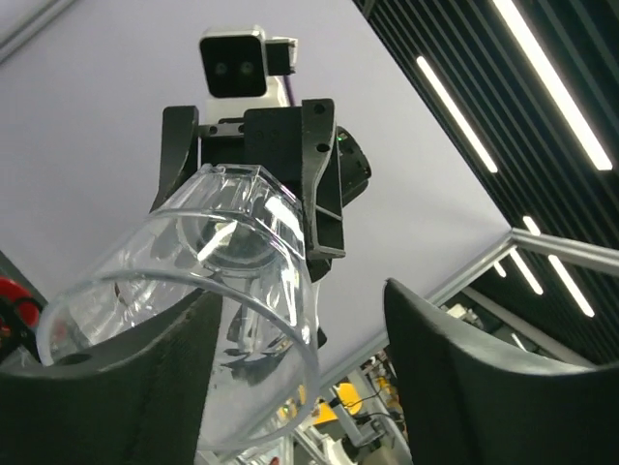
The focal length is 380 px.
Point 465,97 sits 119.4in from the camera.
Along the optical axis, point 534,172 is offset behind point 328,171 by 107.0in.
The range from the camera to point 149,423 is 3.1in.
